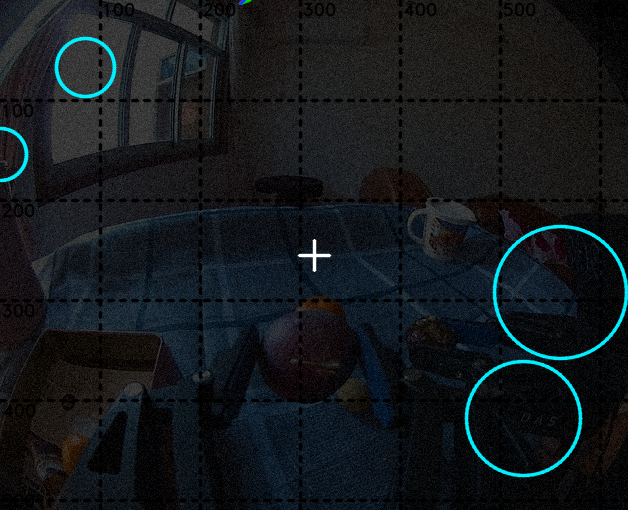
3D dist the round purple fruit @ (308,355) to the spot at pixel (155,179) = 157.9 centimetres
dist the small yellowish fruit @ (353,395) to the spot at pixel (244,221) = 29.3 centimetres
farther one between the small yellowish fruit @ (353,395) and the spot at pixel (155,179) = the spot at pixel (155,179)
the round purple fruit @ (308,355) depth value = 9.6 centimetres
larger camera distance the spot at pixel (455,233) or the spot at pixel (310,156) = the spot at pixel (310,156)
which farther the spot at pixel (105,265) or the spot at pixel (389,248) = the spot at pixel (389,248)
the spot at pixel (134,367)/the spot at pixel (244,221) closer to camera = the spot at pixel (134,367)
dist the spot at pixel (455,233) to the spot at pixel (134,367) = 47.9 centimetres
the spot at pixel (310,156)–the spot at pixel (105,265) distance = 232.4 centimetres
